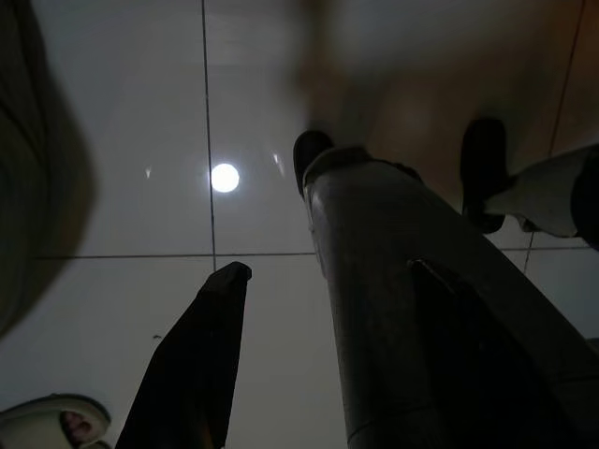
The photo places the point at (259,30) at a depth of 52.5 centimetres.
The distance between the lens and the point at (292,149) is 57.8 centimetres.
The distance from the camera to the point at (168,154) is 56.4 centimetres.
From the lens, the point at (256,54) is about 53.6 centimetres away.
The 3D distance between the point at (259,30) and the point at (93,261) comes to 44.2 centimetres.
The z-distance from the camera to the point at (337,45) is 53.7 centimetres.
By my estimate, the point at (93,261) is 59.4 centimetres from the camera.
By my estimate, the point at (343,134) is 57.7 centimetres from the camera.
